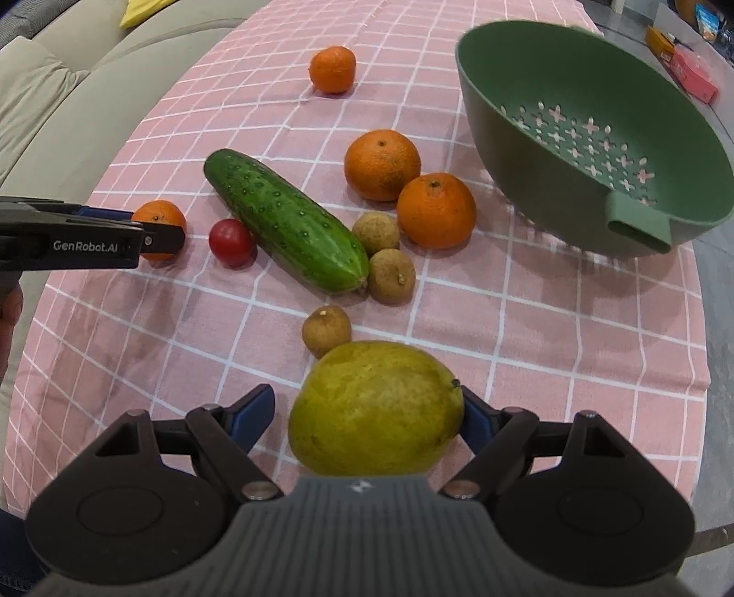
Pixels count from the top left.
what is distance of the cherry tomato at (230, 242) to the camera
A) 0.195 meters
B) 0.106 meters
A
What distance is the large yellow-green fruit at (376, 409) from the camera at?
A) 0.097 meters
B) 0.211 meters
A
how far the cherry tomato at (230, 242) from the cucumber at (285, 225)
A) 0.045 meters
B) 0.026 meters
A
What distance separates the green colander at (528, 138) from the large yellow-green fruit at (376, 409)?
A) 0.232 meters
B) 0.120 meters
B
